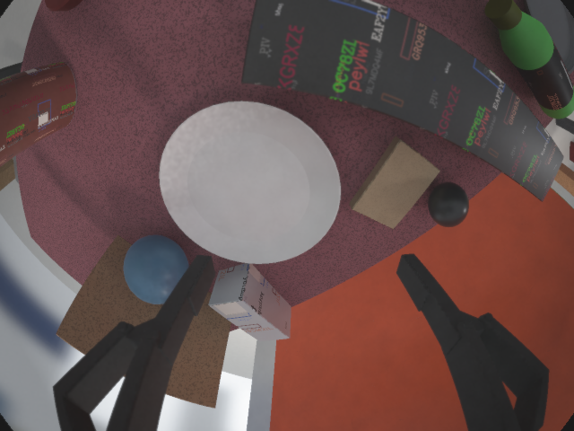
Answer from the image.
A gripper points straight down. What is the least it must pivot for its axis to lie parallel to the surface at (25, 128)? 0 deg.
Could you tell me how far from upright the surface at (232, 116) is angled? 69 deg.
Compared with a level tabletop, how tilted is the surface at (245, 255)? 23 deg.
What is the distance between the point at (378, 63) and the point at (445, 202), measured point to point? 13 centimeters.
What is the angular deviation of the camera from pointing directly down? 37 deg.
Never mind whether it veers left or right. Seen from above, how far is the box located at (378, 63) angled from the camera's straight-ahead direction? 83 deg.
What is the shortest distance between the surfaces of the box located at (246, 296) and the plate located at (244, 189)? 1 centimeter.
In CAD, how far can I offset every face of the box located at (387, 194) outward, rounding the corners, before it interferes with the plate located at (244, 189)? 1 centimeter.
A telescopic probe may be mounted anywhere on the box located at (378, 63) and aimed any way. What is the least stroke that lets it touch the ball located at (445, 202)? 3 centimeters.
